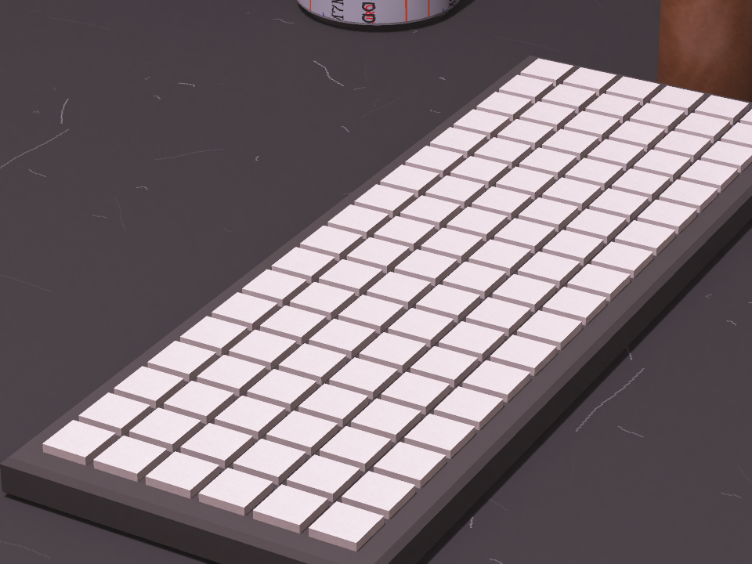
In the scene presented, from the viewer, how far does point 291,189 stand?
97.5 cm

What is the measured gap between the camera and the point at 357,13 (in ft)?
3.629

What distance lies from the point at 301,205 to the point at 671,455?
0.215 meters

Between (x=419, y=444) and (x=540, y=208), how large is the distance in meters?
0.165

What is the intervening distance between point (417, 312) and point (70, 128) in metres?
0.230

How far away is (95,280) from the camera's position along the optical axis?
912mm

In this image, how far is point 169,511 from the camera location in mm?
756

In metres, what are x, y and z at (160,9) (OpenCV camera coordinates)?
(-0.095, -0.121, 1.136)

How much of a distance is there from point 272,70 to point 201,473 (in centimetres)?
34.2

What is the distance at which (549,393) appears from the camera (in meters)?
0.815

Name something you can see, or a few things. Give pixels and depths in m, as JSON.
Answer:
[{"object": "keyboard", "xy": [410, 330], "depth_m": 0.844}]

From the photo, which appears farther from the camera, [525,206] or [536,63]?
[536,63]

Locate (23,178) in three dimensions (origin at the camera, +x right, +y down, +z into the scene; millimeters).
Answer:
(-136, -40, 986)

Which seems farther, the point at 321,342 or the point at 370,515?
the point at 321,342

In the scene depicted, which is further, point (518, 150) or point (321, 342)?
point (518, 150)

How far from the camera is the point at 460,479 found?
0.770m

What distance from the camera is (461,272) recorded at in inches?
34.62

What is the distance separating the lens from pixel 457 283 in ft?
2.861
